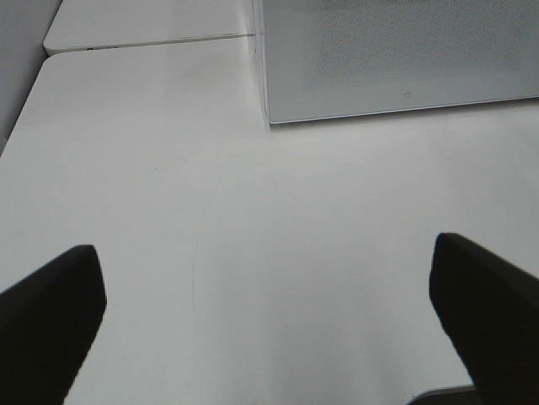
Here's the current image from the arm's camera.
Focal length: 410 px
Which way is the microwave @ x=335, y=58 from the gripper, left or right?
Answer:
Right
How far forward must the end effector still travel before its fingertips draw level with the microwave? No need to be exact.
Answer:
38 centimeters
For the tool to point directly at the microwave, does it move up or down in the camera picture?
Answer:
Up
